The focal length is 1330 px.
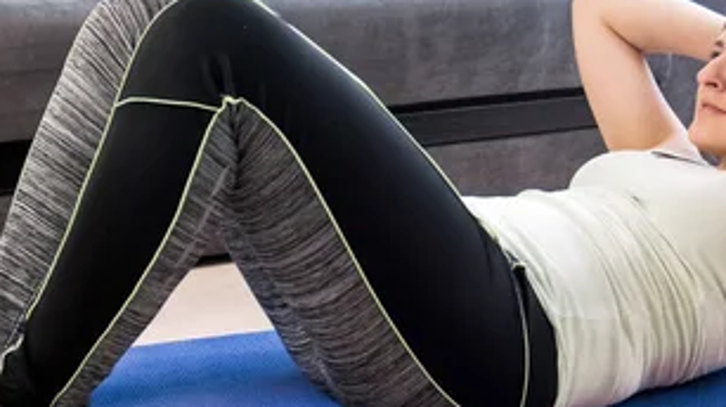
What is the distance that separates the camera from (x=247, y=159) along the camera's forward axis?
4.42 ft

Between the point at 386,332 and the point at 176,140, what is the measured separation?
300 millimetres

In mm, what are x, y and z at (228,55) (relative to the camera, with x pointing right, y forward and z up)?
(-132, 1315, 145)

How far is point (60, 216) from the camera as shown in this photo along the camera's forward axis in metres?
1.46

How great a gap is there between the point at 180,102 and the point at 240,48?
0.08 m

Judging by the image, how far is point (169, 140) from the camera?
51.0 inches

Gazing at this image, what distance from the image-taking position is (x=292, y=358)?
174 centimetres

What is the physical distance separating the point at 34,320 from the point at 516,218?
1.91 feet

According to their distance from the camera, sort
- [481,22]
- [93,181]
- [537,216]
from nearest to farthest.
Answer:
[93,181] → [537,216] → [481,22]

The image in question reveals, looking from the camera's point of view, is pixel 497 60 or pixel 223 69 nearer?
pixel 223 69

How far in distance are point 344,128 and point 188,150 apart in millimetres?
161

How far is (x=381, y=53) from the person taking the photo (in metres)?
2.42

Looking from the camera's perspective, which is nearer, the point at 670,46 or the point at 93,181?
the point at 93,181

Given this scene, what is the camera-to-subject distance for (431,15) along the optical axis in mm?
2457

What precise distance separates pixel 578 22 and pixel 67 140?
31.5 inches

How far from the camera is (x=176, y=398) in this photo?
5.78 ft

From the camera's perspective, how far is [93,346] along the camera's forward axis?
51.6 inches

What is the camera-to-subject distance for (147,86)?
1.31 metres

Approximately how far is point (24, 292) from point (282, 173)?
1.11 feet

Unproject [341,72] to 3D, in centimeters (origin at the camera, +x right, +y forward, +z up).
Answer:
(-2, 139, 14)

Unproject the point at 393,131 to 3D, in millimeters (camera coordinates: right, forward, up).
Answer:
(33, 1408, 76)

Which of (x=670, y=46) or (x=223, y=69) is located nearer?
(x=223, y=69)

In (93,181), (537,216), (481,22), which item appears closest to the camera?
(93,181)
